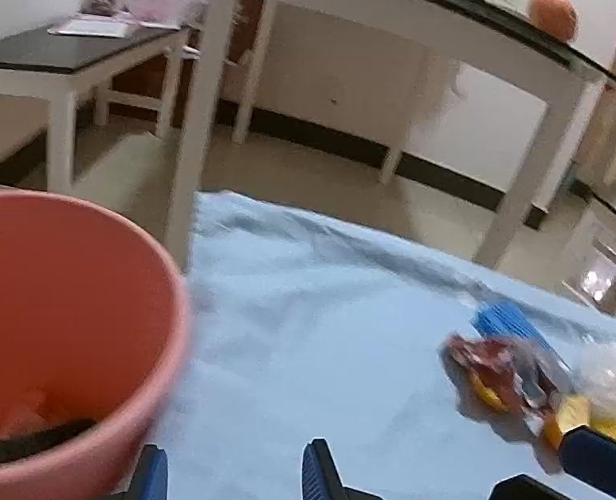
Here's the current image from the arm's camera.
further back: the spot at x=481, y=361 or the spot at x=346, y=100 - The spot at x=346, y=100
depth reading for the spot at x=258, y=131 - 201 cm
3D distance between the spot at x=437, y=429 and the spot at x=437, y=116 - 187 cm
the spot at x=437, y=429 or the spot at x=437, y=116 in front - The spot at x=437, y=429
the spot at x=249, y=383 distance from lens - 26 cm
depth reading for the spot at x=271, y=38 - 182 cm
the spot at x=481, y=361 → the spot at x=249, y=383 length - 16 cm
